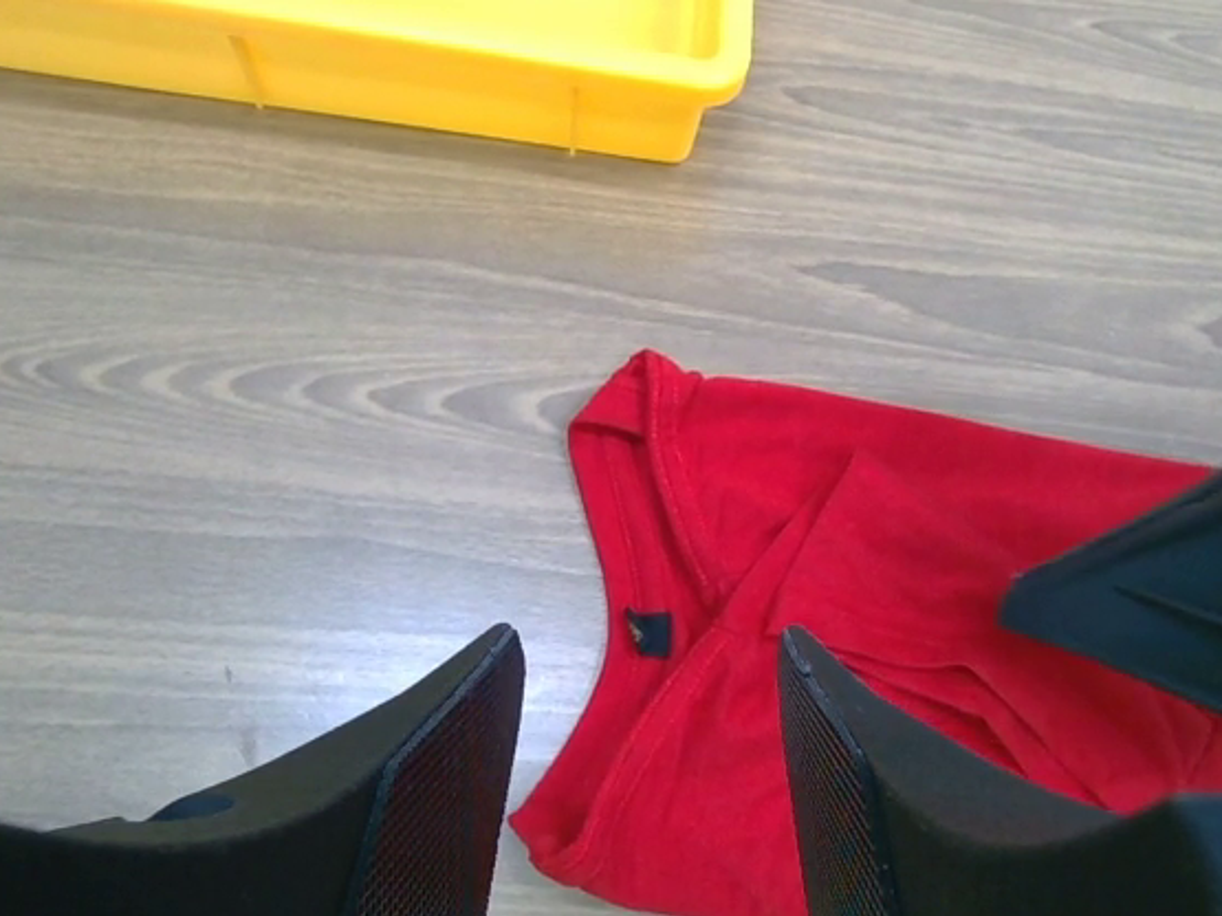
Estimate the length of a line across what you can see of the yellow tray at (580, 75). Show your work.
True size ≈ 25.9 cm
Edges: (93, 81), (743, 81)
Size in pixels = 743 - 93 = 650 px
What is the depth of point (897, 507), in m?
0.333
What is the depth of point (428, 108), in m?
0.342
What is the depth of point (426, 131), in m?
0.360
